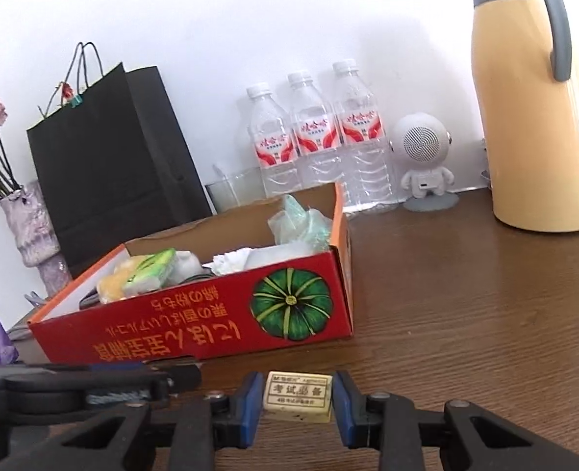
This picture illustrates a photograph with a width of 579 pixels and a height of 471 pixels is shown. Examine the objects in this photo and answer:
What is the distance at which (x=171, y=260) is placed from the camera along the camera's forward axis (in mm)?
397

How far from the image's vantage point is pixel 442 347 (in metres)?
0.215

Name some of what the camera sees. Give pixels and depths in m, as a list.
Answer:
- printed label [299, 397]: 0.117 m

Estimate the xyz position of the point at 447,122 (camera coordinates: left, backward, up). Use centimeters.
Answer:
(-23.2, -49.6, 17.6)

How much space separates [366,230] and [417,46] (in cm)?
29.0

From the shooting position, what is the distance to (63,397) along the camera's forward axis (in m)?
0.131

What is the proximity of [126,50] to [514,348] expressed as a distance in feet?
2.178

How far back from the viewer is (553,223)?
0.301 m

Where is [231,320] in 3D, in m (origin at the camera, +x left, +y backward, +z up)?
(0.043, -0.260, -0.061)

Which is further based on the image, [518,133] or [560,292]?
[518,133]

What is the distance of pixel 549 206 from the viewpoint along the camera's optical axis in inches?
11.80

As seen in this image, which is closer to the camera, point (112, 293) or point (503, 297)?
point (503, 297)

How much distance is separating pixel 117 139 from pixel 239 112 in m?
0.188

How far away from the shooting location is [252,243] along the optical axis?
0.473 metres

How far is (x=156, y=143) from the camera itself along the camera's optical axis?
1.591ft

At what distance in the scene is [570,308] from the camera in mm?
200

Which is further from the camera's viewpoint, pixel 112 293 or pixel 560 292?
pixel 112 293

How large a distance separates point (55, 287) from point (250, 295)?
21.37 inches
